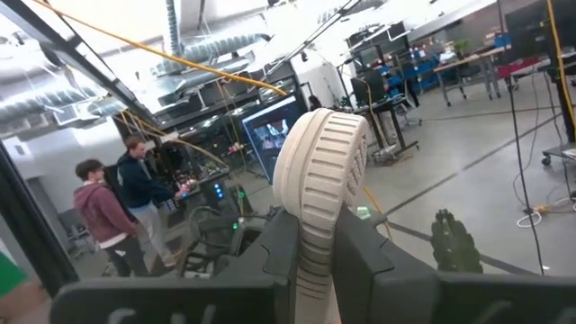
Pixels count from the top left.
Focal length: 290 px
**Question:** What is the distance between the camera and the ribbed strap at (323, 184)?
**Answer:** I'd estimate 0.09 meters.

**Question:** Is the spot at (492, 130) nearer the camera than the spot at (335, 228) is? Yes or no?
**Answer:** no

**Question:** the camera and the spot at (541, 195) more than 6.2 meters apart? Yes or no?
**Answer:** no

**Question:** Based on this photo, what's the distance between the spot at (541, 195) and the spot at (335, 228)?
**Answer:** roughly 3.34 meters

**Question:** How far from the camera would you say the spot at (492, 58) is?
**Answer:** The spot at (492, 58) sits about 4.54 meters away.

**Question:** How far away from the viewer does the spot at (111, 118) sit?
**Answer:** I'd say 5.11 meters.

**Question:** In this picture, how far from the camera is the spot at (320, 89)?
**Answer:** About 5.75 meters from the camera.

